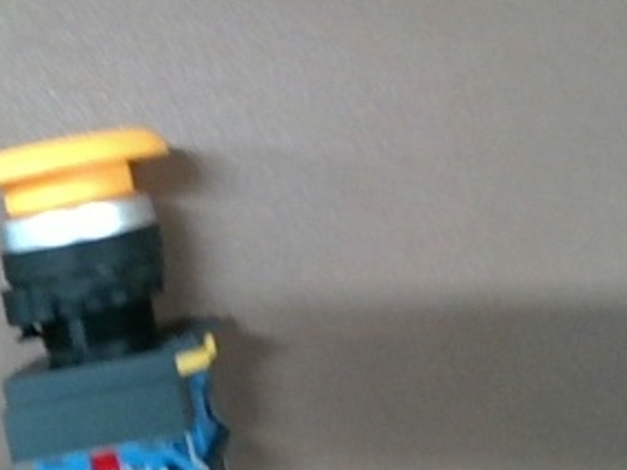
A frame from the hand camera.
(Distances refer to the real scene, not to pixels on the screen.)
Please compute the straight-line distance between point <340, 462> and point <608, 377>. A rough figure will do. roughly 6 cm
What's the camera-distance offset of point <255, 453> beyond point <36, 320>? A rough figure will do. roughly 3 cm
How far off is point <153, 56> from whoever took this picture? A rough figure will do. roughly 18 cm
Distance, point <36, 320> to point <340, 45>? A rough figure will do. roughly 8 cm
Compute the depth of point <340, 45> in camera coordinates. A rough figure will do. roughly 18 cm
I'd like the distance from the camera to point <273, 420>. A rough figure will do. roughly 18 cm
